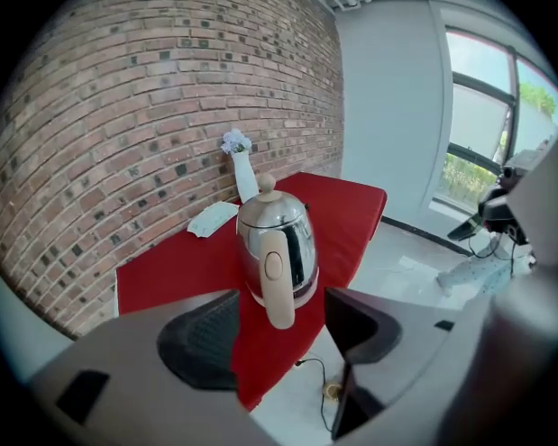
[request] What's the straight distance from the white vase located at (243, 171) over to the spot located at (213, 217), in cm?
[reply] 23.8
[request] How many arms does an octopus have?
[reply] An octopus has eight arms.
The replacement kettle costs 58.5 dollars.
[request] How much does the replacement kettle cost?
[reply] The replacement kettle costs 58.5 dollars.
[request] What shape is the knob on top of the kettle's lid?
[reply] Round, like a ball
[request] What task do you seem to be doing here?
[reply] I seem to be reaching to grasp the kettle by its handle.
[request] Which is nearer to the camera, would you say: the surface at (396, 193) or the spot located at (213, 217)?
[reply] spot located at (213, 217)
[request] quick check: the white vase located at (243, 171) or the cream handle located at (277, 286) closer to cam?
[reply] cream handle
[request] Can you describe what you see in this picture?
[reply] A shiny metal kettle with a pale handle stands on a red table beside a brick wall, with a white vase of flowers behind it and your gripper's jaws in front.
